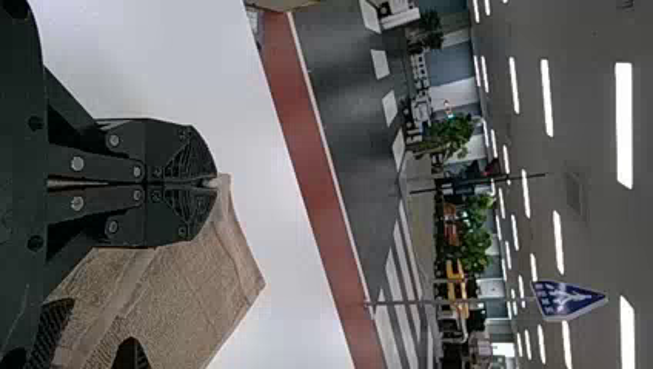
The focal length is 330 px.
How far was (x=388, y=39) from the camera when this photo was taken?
9.19 m

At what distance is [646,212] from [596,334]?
103.79 inches

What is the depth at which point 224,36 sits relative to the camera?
41.2 cm

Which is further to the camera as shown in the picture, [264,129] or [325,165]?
[325,165]

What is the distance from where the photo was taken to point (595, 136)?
12.804 ft

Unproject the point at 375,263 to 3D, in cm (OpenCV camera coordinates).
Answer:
(58.6, 97.9, 404.4)

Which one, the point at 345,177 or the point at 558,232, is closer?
the point at 345,177

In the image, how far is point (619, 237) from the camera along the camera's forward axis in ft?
12.10

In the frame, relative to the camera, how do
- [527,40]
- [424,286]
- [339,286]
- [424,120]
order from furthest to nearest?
[424,120] → [424,286] → [527,40] → [339,286]

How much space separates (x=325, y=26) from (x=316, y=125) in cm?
149.0

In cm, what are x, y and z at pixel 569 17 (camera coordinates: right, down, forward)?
(302.3, -206.9, 411.7)

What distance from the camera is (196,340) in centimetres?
29.2

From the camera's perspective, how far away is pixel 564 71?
4531 millimetres

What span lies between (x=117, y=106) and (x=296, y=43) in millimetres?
2797

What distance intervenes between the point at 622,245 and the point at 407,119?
6196 mm

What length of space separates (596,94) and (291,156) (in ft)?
11.91

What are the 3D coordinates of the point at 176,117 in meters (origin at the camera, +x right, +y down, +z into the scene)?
(-0.144, -0.063, 0.318)

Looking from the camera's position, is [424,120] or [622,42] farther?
[424,120]

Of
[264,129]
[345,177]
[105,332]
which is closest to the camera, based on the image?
[105,332]

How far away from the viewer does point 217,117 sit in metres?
0.38

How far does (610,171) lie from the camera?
12.045 ft

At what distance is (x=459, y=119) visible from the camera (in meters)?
8.86

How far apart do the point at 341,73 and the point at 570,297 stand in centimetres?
319.7
